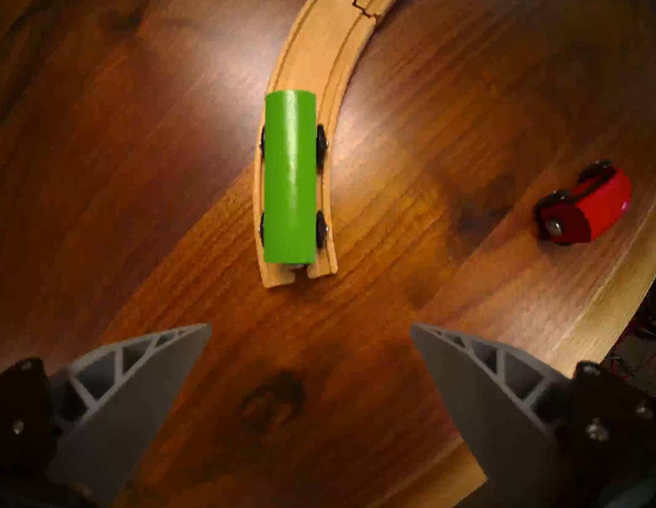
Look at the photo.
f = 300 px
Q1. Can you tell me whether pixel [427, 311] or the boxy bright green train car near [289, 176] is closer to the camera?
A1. The boxy bright green train car near [289, 176].

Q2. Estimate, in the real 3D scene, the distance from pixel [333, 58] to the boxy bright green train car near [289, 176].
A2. 0.082 m.

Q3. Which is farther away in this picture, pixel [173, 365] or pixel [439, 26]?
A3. Pixel [439, 26].

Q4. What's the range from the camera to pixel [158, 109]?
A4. 0.156 m.

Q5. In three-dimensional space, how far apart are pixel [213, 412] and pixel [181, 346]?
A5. 0.104 m.

